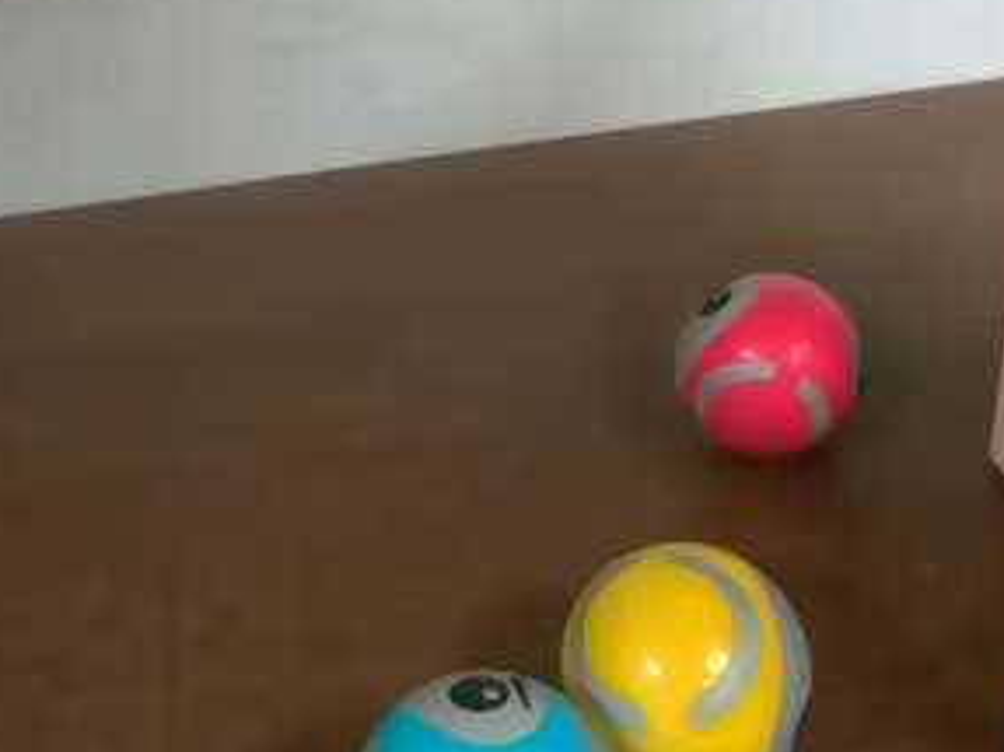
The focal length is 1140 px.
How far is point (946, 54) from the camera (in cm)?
61.1
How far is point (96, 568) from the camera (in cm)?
37.2
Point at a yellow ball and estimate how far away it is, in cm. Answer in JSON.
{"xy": [683, 641], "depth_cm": 24.9}
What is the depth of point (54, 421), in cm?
44.8
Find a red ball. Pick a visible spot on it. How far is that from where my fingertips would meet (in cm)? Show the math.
Where the fingertips would meet: pixel (474, 701), depth ≈ 9.5 cm
Red ball: pixel (771, 344), depth ≈ 34.9 cm
Forward = object depth − fingertip depth = 34.9 − 9.5 = 25.4 cm
Right of the fingertips ≈ 8.9 cm
Down from the fingertips ≈ -2.0 cm
Total distance = √(forward² + right² + down²) = √(25.4² + 8.9² + (-2.0)²) = 27.0 cm
